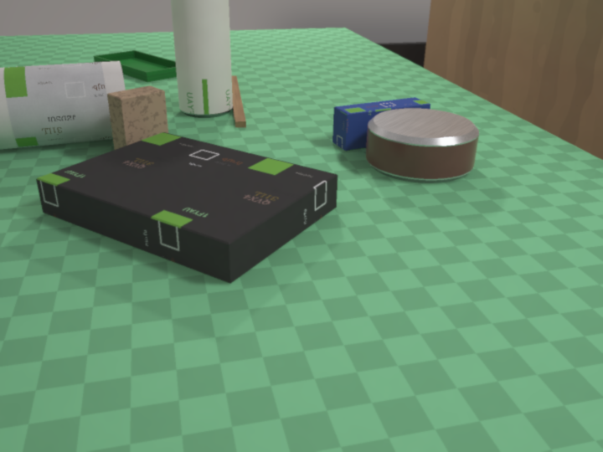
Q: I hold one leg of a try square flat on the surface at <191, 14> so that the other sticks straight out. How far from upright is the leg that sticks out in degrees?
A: roughly 90°
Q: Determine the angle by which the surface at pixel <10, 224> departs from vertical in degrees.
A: roughly 90°
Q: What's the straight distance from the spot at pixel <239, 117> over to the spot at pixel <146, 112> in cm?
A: roughly 12 cm
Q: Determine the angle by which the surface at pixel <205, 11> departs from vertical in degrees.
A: roughly 0°
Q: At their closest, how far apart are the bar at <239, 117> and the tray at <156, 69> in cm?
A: roughly 6 cm
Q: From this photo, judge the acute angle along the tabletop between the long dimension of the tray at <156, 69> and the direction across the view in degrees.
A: roughly 45°
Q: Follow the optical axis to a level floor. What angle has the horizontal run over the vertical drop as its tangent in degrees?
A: roughly 63°
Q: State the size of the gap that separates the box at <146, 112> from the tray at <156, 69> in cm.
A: roughly 24 cm
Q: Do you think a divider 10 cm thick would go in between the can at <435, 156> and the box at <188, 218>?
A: no
